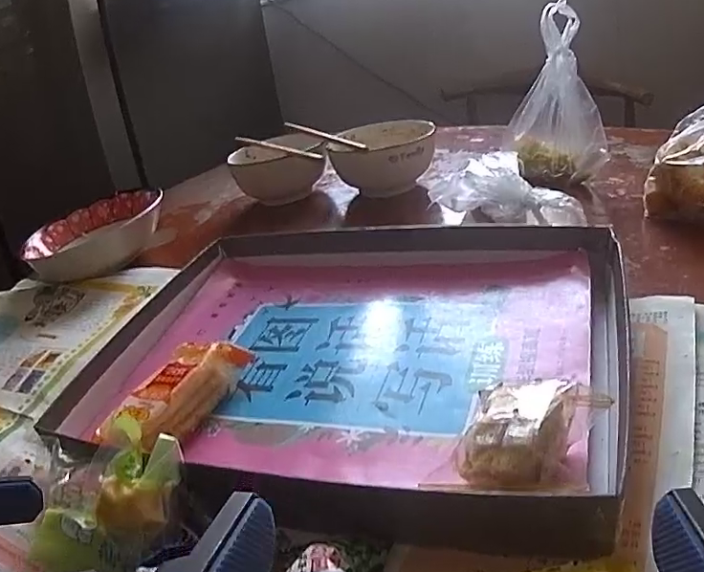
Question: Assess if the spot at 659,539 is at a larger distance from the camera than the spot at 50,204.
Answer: No

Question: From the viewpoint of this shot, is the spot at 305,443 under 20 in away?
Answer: Yes

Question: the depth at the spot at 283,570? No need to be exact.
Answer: About 8 in

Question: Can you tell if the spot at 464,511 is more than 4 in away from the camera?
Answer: Yes

